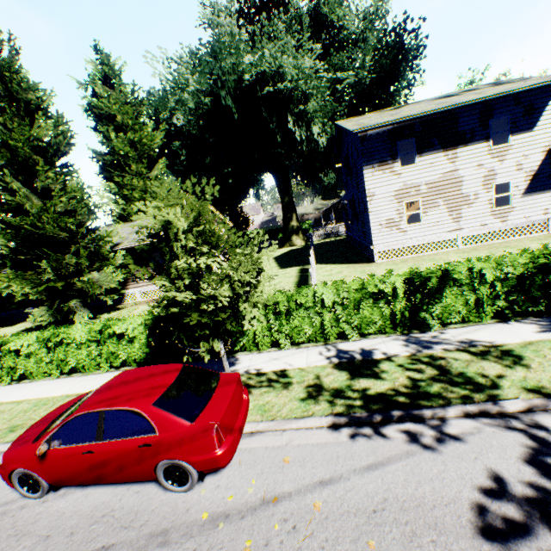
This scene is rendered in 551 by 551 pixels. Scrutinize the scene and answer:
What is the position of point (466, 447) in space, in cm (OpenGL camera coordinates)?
(310, -279, -447)

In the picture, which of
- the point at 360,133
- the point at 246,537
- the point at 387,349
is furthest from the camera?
the point at 360,133

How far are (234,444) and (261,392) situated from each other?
6.76ft

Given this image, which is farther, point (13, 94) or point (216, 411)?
point (13, 94)

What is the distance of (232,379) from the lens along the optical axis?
5.69m

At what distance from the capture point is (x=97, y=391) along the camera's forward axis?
5457mm

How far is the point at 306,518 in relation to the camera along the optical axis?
12.8 feet

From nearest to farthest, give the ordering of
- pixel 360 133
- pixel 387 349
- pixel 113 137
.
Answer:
pixel 387 349 < pixel 360 133 < pixel 113 137

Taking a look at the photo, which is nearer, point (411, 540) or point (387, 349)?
point (411, 540)

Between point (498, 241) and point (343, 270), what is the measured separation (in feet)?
31.1

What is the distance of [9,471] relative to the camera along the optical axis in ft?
16.7

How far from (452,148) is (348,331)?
1443 cm

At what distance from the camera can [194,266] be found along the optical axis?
5.34 meters

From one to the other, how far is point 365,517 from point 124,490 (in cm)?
420

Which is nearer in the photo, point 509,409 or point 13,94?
point 509,409

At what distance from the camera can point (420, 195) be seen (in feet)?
55.4

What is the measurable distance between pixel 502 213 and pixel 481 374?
1523 cm

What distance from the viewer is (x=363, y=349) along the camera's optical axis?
7809 mm

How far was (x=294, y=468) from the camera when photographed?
4.72 m

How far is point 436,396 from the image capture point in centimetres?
552

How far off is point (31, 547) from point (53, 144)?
20964 mm

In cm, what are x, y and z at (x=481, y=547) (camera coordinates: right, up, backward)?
(241, -318, -322)

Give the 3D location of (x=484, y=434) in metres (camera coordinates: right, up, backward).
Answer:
(3.51, -2.67, -4.63)
